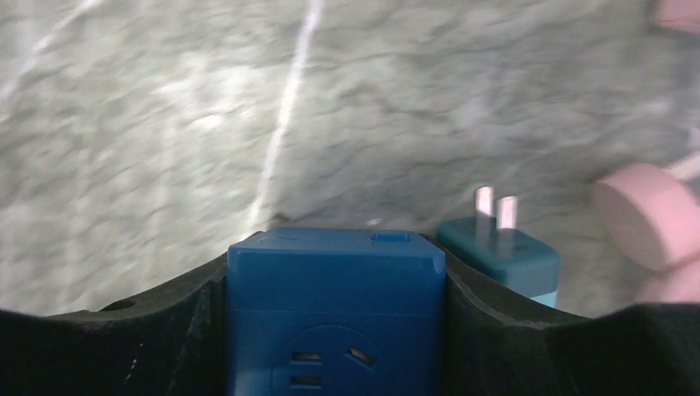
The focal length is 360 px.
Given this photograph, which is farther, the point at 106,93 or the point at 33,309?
the point at 33,309

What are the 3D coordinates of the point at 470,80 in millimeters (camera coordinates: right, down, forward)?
(43, -44, 135)

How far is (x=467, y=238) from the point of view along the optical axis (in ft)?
0.45

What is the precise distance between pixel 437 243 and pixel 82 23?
0.16 m

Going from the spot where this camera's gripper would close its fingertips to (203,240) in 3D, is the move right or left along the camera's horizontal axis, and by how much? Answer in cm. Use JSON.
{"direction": "left", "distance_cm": 6.2}

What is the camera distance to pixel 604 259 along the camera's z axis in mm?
151

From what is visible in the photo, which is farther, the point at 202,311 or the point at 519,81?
the point at 519,81

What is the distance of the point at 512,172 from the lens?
144 mm

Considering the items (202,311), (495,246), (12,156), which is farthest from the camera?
(12,156)

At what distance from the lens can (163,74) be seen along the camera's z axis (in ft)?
0.46

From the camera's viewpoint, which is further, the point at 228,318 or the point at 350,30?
the point at 350,30

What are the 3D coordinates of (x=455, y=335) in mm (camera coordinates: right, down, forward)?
(25, 35, 90)

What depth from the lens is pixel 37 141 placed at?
0.489 ft

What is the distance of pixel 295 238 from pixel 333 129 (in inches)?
1.91

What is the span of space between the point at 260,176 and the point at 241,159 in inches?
0.40

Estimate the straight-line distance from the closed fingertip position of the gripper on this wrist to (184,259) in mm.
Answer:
73

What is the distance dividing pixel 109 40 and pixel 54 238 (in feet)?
0.30

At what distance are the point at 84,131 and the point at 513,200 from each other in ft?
0.59

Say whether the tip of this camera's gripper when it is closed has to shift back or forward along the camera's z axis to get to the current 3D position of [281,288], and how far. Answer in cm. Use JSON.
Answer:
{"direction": "back", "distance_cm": 5.9}

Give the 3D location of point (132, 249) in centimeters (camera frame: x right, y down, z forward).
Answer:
(-10.1, 2.4, 16.0)

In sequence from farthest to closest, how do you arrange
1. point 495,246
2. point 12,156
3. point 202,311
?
point 12,156
point 495,246
point 202,311

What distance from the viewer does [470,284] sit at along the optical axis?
0.09 m

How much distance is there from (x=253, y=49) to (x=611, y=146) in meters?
0.14

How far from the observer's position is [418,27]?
132 mm

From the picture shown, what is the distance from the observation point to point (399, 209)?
15.0 centimetres

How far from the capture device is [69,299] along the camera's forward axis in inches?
6.61

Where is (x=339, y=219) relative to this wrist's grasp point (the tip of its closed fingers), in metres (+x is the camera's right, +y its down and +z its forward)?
(-0.001, -0.009, 0.003)
